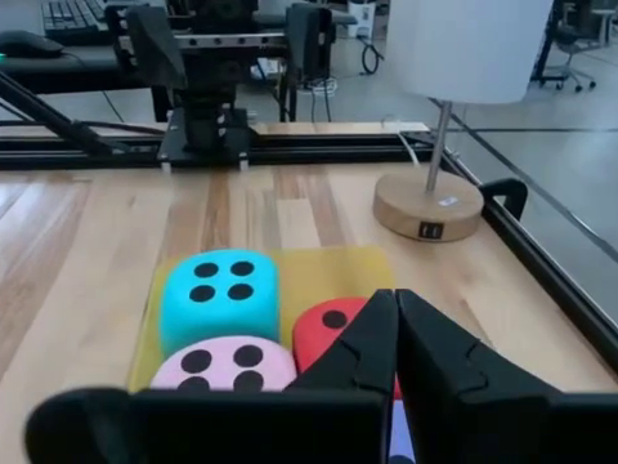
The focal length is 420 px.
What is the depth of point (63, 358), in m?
0.33
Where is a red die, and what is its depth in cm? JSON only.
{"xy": [321, 324], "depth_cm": 27.3}
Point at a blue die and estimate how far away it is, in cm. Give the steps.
Position in the image: (220, 295)
Endpoints: (161, 308), (277, 291)
Size in the image = √((277 − 161)² + (308 − 291)²) = 117 px
Real size ≈ 7.7 cm
Distance = focal length × real size ÷ size in the image = 420 × 7.7 ÷ 117 = 27.6 cm
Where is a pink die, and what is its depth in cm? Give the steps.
Position in the image: (227, 362)
Endpoints: (164, 364), (294, 364)
Size in the image = 294 − 164 = 130 px
Real size ≈ 7.5 cm
Distance = focal length × real size ÷ size in the image = 420 × 7.5 ÷ 130 = 24.2 cm
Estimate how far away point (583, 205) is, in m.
2.42
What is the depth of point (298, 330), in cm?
27.6
